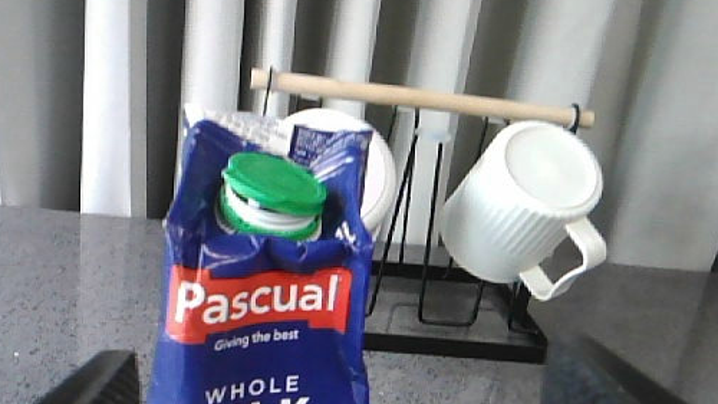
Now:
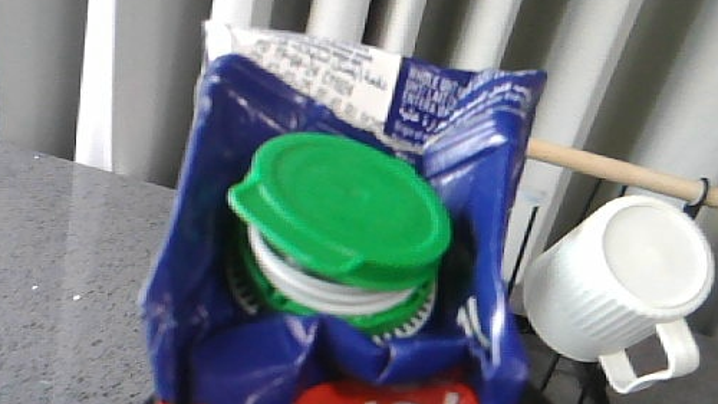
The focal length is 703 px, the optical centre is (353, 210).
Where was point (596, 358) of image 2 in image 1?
[516, 276]
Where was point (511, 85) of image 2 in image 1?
moved
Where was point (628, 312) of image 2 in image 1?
[539, 218]
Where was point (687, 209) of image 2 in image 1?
[566, 130]
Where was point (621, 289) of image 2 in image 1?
[530, 199]
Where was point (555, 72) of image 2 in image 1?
[425, 44]
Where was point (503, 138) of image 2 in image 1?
moved
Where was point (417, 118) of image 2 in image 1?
moved
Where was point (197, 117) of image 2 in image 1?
moved
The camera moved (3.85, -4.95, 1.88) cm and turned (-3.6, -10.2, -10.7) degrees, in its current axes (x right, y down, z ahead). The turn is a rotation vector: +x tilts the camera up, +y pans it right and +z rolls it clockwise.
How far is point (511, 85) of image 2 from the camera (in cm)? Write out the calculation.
In image 1: it moved, so can't triangulate
Depth by eye ≈ 9.6 cm
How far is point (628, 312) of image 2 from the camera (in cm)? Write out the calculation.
In image 1: (539, 218)
Lens distortion: small
Without the rotation = (539, 218) rotated by (3.6, 10.2, 10.7) degrees = (679, 222)
Disparity in y = 222 - 312 = -90 px
Pixels from centre = 222 - 210 = 12 px
Depth = (focal length * move down - pixels from centre * move ahead) / disparity = (703 * (-4.95) - 12 * 1.88) / (-90) = (-3479.85 - 22.56) / (-90) = -3502.41 / (-90) = 38.9 cm
